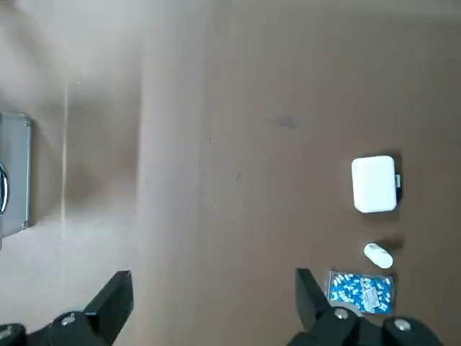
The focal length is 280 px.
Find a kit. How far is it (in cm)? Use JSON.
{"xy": [13, 174], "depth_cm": 55.0}
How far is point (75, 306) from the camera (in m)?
0.619
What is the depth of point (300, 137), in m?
0.567
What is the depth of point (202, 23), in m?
0.558
